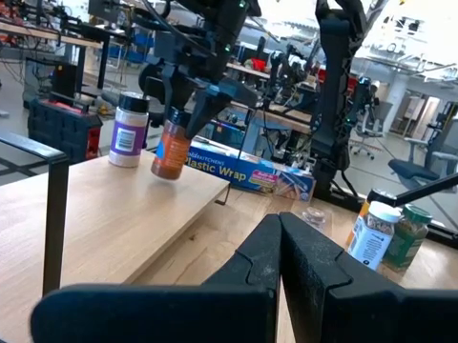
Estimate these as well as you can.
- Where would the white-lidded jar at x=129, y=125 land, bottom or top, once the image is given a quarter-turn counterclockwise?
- bottom
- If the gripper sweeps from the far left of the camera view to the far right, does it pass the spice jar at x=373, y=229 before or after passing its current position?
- after
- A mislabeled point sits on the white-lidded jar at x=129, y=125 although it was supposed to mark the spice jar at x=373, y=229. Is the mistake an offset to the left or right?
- left
